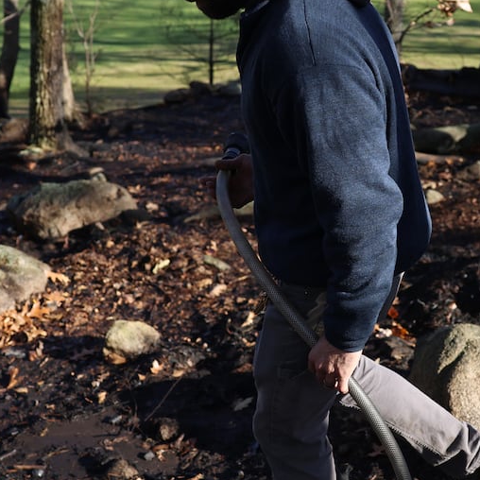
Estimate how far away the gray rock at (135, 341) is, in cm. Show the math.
Edges: (104, 341), (161, 341)
Real size ≈ 28.7 cm
Size in the image = 161 − 104 = 57 px
Focal length ≈ 960 px
Depth = focal length × real size / size in the image = 960 × 28.7 / 57 = 483.4 cm
